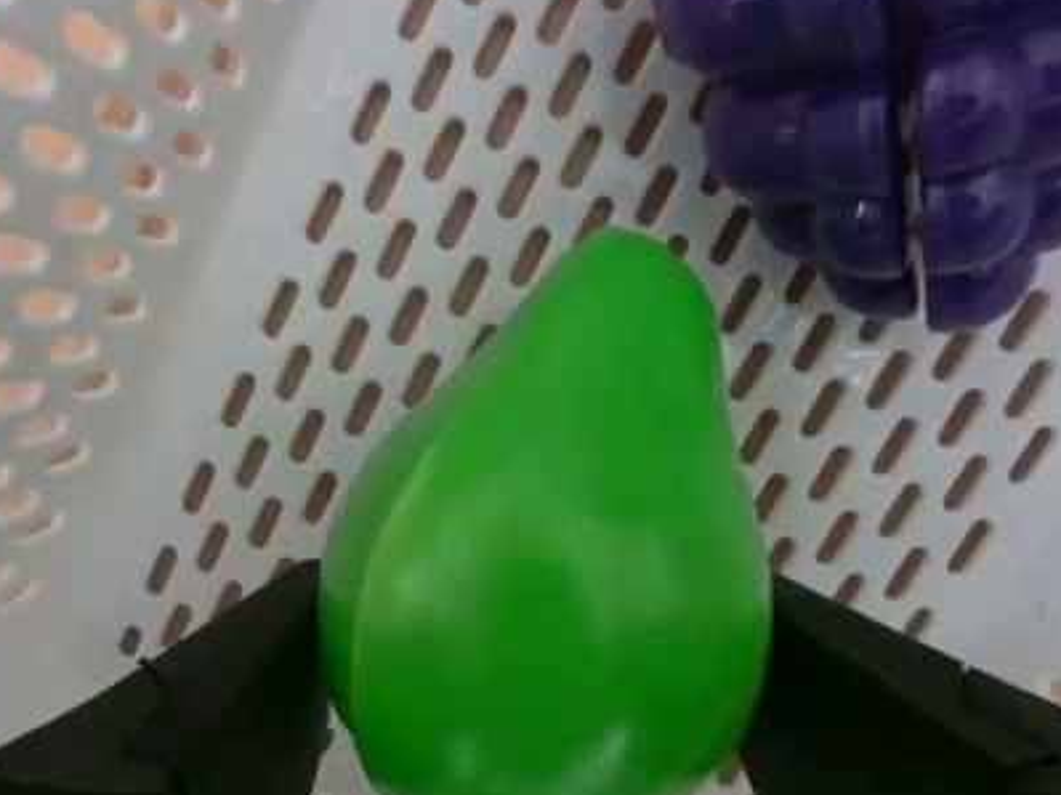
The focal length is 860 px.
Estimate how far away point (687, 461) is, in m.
0.079
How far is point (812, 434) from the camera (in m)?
0.119
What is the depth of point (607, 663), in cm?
7.3
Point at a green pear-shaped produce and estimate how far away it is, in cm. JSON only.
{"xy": [549, 575], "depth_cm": 7.3}
